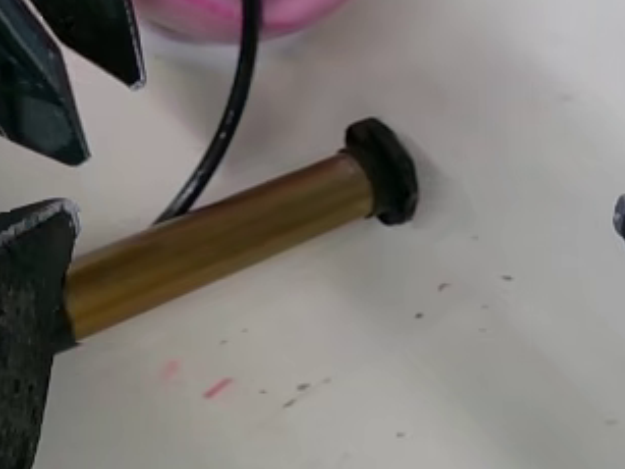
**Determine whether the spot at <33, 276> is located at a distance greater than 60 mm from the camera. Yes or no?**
yes

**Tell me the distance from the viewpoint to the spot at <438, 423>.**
304 mm

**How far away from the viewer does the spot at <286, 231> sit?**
304 mm

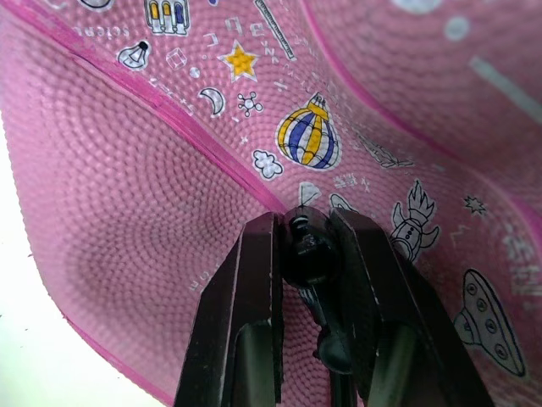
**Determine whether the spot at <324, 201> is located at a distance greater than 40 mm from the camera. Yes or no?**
yes

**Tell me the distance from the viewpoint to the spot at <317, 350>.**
100 mm

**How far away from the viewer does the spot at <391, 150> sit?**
72 mm

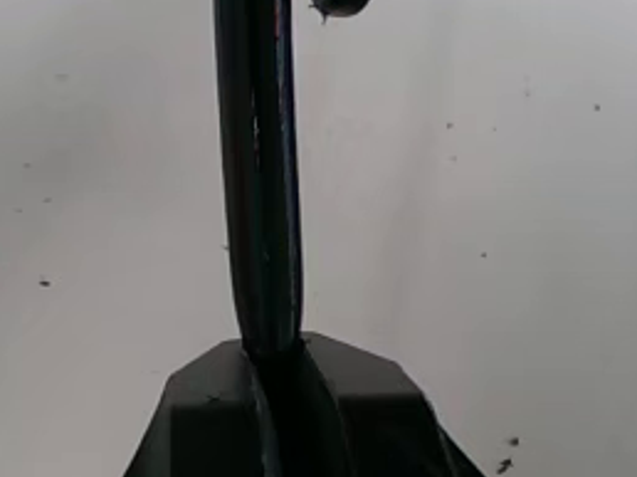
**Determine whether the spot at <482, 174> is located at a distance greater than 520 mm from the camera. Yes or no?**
no

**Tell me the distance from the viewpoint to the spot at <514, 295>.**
259 mm

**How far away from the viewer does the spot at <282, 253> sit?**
88 mm

